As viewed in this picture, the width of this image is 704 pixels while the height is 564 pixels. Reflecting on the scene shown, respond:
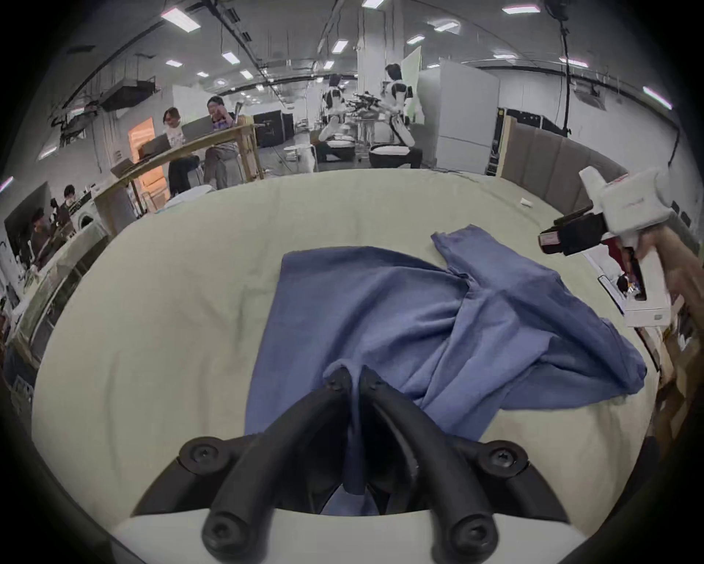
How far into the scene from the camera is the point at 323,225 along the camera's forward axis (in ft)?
1.260

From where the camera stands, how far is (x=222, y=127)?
3.729 ft

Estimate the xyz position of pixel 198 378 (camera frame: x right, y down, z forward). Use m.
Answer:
(-0.160, 0.100, 0.163)

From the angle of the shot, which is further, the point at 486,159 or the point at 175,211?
the point at 486,159

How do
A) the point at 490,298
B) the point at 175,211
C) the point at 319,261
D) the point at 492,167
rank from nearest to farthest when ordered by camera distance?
1. the point at 490,298
2. the point at 319,261
3. the point at 175,211
4. the point at 492,167

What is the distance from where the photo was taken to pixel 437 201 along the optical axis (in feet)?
1.629

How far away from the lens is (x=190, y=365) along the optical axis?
0.564 feet

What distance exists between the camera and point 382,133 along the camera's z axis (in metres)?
2.841

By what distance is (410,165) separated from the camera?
2.431 metres

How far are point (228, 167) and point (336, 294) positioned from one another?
231.6cm

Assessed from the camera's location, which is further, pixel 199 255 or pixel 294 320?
pixel 199 255

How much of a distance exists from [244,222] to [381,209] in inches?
12.14

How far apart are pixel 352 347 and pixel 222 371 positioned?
0.451ft

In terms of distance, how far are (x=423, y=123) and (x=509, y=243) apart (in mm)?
3283

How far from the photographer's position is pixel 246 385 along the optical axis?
0.543 feet

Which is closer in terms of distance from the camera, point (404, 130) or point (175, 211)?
point (175, 211)

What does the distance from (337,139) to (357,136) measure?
0.396 meters

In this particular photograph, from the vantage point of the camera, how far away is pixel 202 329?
0.685ft

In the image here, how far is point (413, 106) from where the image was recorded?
2369 millimetres

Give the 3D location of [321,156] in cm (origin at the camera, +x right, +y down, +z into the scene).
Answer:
(-50.5, -201.1, 292.1)

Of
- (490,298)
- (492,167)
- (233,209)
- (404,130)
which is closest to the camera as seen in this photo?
(490,298)

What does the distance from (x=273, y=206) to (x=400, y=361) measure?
1.500 feet

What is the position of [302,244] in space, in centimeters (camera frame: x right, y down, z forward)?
(-8.3, -6.2, 33.6)
